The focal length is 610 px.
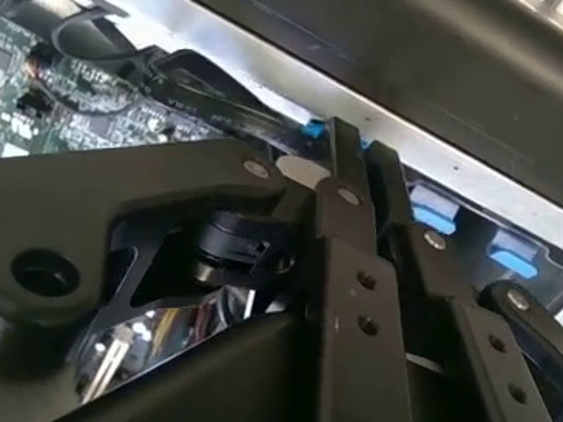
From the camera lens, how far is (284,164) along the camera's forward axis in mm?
130

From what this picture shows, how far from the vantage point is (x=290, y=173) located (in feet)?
0.419

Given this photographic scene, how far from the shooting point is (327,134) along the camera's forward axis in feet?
0.509

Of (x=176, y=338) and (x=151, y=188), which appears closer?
(x=151, y=188)

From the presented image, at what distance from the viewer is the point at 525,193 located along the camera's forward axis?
6.47 inches

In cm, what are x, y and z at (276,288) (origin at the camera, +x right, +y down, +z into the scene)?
(-0.1, 1.4, 11.2)

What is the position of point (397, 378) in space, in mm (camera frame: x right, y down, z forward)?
(15, 21, 77)

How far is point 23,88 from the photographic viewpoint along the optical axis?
1.094 ft

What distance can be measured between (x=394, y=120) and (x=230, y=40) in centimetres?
4.7

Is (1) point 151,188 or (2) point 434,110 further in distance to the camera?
(2) point 434,110

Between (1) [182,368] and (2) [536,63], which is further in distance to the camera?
(2) [536,63]

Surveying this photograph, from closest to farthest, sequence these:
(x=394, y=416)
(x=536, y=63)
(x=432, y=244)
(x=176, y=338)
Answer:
(x=394, y=416)
(x=432, y=244)
(x=536, y=63)
(x=176, y=338)

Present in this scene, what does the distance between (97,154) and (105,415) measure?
1.65 inches

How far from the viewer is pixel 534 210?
167mm

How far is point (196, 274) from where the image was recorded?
0.108m

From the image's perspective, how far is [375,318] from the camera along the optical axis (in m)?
0.085

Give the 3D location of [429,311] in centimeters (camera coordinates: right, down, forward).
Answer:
(2.5, 1.7, 10.2)

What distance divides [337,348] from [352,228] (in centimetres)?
3.9

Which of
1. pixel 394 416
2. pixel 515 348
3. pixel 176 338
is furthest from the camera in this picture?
pixel 176 338

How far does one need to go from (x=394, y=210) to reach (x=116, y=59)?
0.233m

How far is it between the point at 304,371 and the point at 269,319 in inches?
0.49

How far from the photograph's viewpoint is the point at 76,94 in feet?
1.087

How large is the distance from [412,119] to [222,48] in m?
0.052
